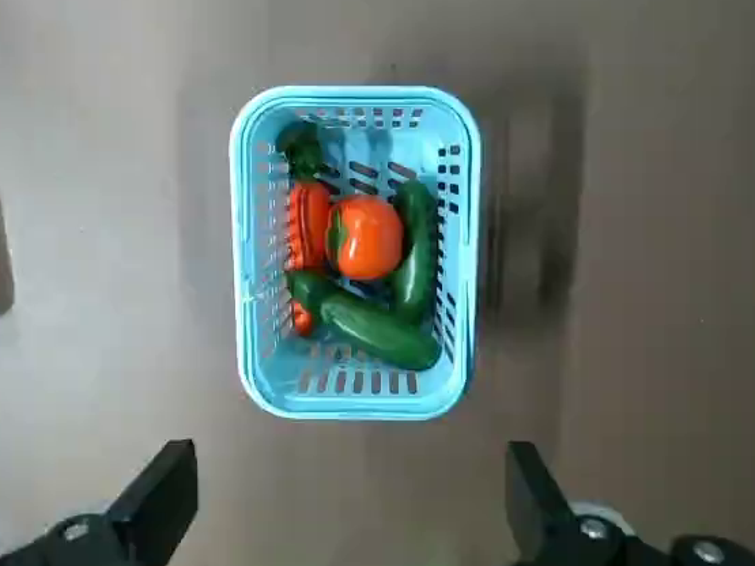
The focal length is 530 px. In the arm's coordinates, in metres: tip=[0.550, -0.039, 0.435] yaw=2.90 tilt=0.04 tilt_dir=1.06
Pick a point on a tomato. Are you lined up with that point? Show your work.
Tomato: at (362, 237)
Spot straight below the gripper: (380, 262)
Offset right in the picture: about -0.017 m
Offset up in the picture: about 0.026 m
Picture right, in the arm's axes = (cos(yaw), sin(yaw)) = (cos(2.90), sin(2.90)) = (-0.971, 0.239)
Picture up, in the arm's axes = (-sin(yaw), cos(yaw)) = (-0.239, -0.971)
Move = offset right * picture right + offset up * picture up = -0.017 * (-0.971, 0.239) + 0.026 * (-0.239, -0.971) = (0.010, -0.029) m
Goal = tip + move = (0.550, -0.039) + (0.010, -0.029) = (0.560, -0.068) m
Length of the move = sqrt(0.010^2 + (-0.029)^2) = 0.031 m
Lined up (within 0.02 m)? 0.031 >= 0.02, so no
